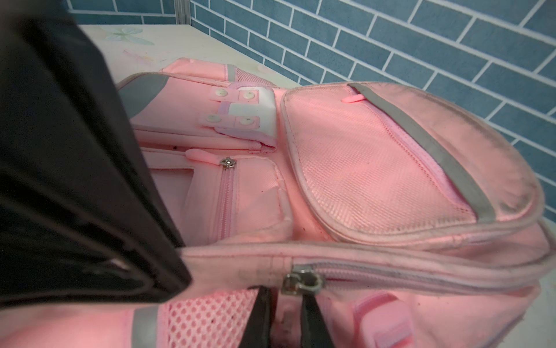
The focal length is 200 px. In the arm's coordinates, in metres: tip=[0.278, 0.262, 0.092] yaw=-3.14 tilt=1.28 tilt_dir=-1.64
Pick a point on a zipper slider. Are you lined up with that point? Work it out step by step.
Zipper slider: pixel (304, 282)
Going straight down, the gripper lands at: (280, 294)
Offset right in the picture ≈ 0.004 m
Offset up in the picture ≈ -0.003 m
Picture right, in the arm's axes = (cos(yaw), sin(yaw)) = (cos(-3.14), sin(-3.14)) = (-1.000, -0.002)
Picture up, in the arm's axes = (-sin(yaw), cos(yaw)) = (0.002, -1.000)
Move = offset right * picture right + offset up * picture up = 0.004 * (-1.000, -0.002) + (-0.003) * (0.002, -1.000) = (-0.004, 0.003) m
Target = tip + move = (0.278, 0.262) + (-0.004, 0.003) = (0.274, 0.265) m
Distance to move = sqrt((-0.004)^2 + 0.003^2) = 0.005 m
Lined up (within 0.02 m)? 0.005 < 0.02, so yes
